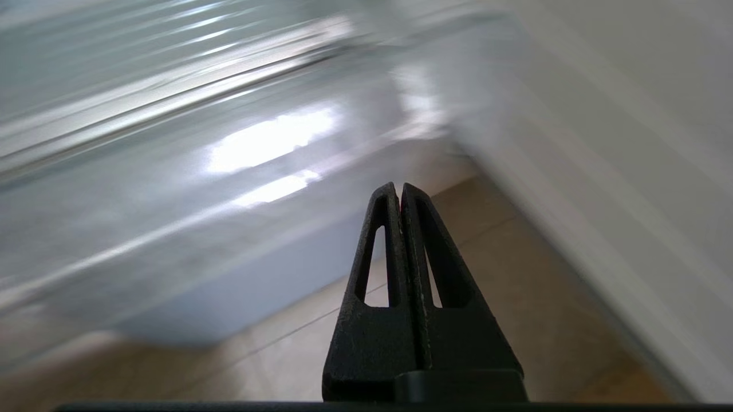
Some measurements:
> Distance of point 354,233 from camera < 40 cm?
No
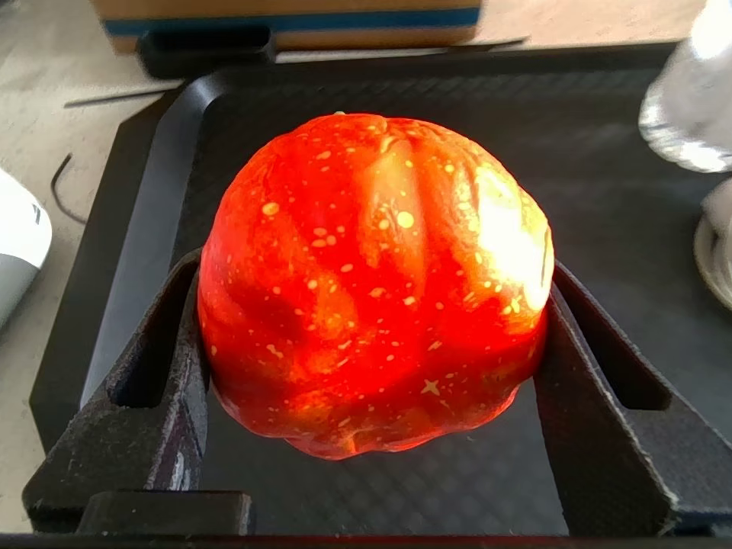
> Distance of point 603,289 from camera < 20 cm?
No
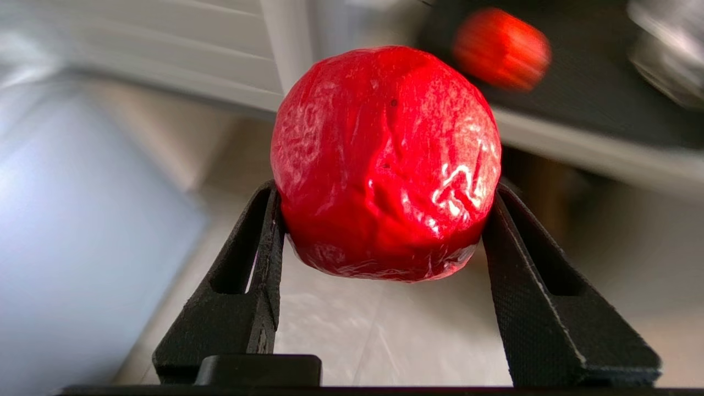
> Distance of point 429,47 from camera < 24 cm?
No
